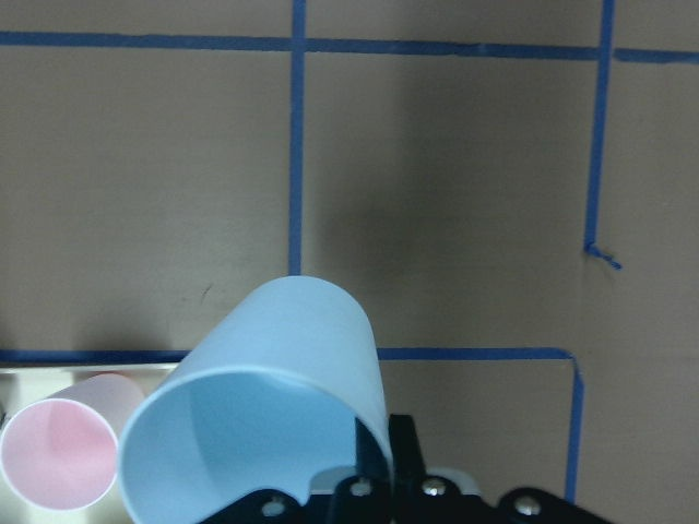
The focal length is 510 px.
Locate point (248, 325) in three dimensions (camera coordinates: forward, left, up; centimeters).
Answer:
(15.3, 3.1, -1.9)

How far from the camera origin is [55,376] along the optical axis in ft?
1.305

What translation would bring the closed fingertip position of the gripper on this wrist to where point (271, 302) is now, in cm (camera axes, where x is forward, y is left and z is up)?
(1.2, 4.0, 4.4)

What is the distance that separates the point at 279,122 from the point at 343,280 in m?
0.133

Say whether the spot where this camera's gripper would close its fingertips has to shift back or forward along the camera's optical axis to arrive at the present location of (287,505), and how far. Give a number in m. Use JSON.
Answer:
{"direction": "back", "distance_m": 0.055}

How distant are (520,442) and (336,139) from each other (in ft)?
0.970

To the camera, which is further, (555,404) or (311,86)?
(555,404)

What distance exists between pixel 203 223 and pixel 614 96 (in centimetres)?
34.0

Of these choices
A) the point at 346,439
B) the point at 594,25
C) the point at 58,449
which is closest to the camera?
the point at 346,439

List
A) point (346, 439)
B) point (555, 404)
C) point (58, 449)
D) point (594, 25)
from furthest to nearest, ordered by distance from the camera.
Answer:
point (555, 404)
point (594, 25)
point (58, 449)
point (346, 439)

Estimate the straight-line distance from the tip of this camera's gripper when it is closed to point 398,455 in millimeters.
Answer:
30

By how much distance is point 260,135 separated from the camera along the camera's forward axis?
0.391 metres

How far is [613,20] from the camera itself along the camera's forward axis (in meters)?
0.395

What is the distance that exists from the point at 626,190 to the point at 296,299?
0.345m

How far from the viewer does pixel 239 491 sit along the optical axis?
0.553 feet

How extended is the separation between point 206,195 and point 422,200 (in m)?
0.169

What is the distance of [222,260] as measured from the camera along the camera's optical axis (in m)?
0.400

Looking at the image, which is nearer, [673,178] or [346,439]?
[346,439]

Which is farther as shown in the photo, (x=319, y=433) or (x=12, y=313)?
(x=12, y=313)

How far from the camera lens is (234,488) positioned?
0.552 ft

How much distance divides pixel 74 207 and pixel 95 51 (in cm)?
11.8

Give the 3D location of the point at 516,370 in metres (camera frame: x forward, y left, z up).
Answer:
(0.423, -0.137, -0.089)

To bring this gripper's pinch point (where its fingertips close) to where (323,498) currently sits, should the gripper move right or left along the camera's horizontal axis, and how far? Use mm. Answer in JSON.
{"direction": "left", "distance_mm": 19}

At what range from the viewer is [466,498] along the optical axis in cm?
11.2

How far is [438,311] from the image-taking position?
0.414 metres

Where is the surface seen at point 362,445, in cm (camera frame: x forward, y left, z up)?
(13.8, -0.3, -5.0)

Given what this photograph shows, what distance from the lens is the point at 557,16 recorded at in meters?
0.392
